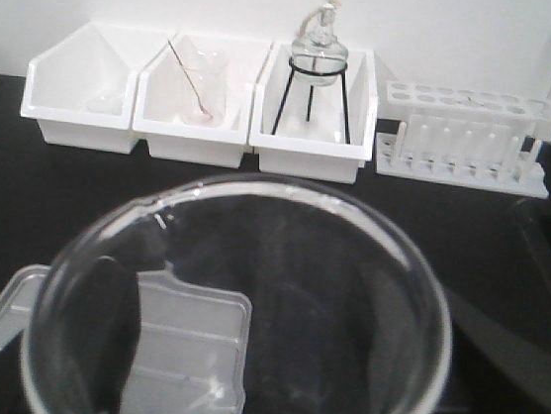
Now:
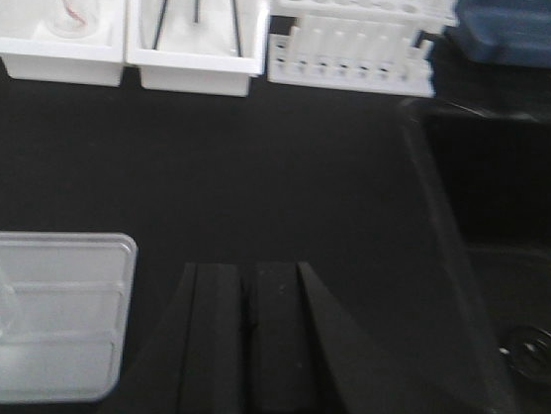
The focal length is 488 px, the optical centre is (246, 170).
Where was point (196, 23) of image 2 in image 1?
[308, 121]
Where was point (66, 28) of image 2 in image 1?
[197, 120]
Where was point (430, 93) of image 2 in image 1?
[544, 194]
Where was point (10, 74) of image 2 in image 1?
[151, 154]
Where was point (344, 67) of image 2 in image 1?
[452, 165]
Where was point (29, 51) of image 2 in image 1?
[170, 133]
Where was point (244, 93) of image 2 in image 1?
[352, 180]
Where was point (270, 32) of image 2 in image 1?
[377, 129]
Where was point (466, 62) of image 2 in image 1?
out of view
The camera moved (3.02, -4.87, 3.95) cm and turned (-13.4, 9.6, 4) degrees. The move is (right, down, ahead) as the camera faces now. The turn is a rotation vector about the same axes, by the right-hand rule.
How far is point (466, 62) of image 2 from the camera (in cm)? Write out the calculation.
Match in image 1: out of view, so can't triangulate
Estimated depth ≈ 71.2 cm
